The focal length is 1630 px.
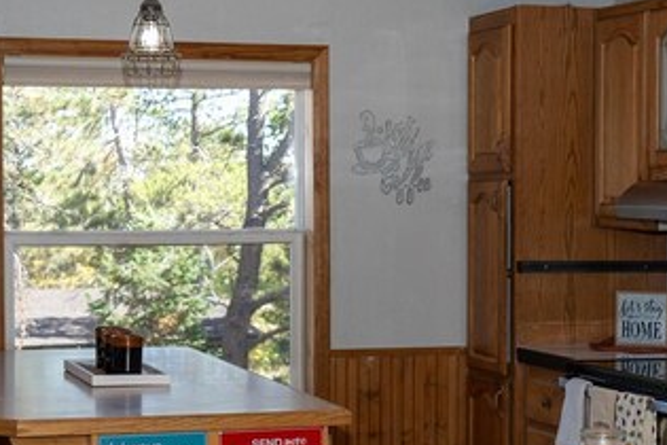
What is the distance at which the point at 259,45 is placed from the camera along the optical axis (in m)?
6.17

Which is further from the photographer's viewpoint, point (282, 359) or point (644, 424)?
point (282, 359)

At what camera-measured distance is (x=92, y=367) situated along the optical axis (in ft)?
16.0

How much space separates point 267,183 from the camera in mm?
6341

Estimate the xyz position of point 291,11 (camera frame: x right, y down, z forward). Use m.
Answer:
(-0.16, -0.80, 6.22)

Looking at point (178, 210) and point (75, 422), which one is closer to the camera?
point (75, 422)

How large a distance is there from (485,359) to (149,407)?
228cm

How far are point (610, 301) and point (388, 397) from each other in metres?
0.93

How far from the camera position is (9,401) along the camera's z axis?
425 centimetres

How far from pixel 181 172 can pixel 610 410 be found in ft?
6.44

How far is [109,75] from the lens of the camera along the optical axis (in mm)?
6067

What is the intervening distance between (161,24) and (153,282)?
5.79 feet

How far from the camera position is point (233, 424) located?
13.1 feet

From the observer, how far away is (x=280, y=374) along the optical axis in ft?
20.9

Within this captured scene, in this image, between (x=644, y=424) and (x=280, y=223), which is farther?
(x=280, y=223)

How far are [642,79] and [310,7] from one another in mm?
1380

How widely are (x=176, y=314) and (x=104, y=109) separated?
32.6 inches

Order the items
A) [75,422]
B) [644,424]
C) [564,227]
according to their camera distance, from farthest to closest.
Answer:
[564,227]
[644,424]
[75,422]

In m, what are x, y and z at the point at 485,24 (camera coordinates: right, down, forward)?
(0.58, -0.75, 6.16)

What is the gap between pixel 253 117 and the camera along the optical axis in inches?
248

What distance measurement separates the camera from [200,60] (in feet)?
20.2

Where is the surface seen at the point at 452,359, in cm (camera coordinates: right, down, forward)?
(46, 54, 635)

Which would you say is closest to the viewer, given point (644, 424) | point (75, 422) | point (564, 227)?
point (75, 422)
